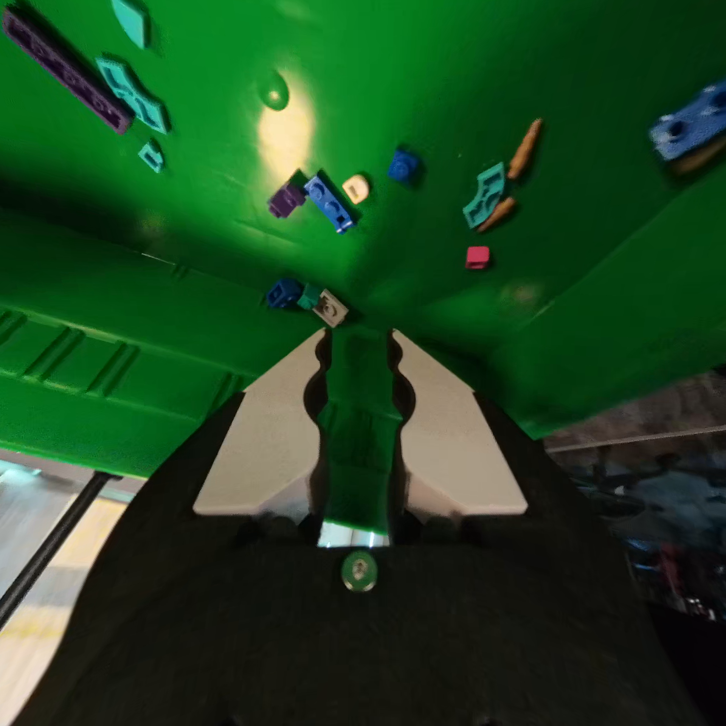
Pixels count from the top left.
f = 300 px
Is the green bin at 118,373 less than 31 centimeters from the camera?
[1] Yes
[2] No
1
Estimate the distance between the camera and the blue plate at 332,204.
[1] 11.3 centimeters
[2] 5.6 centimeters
1
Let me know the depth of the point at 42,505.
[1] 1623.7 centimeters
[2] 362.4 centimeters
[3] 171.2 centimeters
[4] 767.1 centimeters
3
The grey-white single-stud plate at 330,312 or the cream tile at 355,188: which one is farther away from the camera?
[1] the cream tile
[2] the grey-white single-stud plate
2
